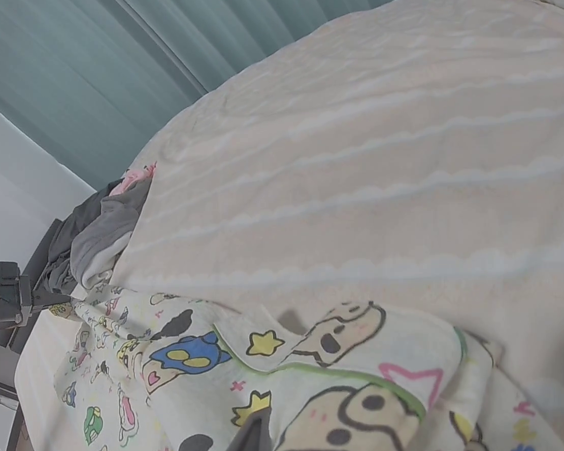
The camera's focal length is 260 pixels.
> Quick one: depth of the point at (106, 70) in m? Reply in plain English.
About 1.351 m.
> How far is the point at (76, 133) from me, looking through this camera in m? Reply in plain English.
Depth: 1.731 m.
> Checking: how far is the point at (152, 275) from my camera right now in m? Reply in plain English.
I'd say 0.340 m.
> need distance the point at (152, 275) to the point at (65, 430)
(in m) Reply in plain English.
They're about 0.284 m apart.
> Tell me the distance from the camera to the point at (109, 327). (in m) Reply in plain English.
Somewhere near 0.250 m.
> How far is the point at (342, 90) from where the picture was taken in m? Reply in plain English.
It's 0.386 m away.
> Give me the direct distance from the point at (168, 103) to the point at (342, 90). (in m) Reply in plain English.
Estimated: 1.499 m.
> Which of these is closer to the viewer: the point at (168, 103) or the point at (65, 430)? Reply in plain English.
It's the point at (65, 430).
